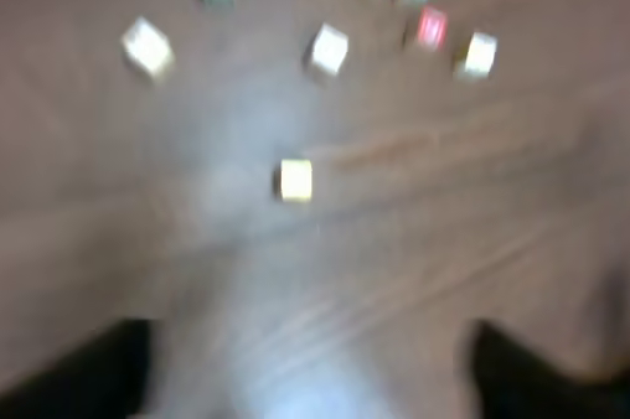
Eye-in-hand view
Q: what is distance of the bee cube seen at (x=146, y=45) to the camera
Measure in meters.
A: It's roughly 0.361 metres from the lens.
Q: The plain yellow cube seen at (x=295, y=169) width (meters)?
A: Somewhere near 0.032 metres.
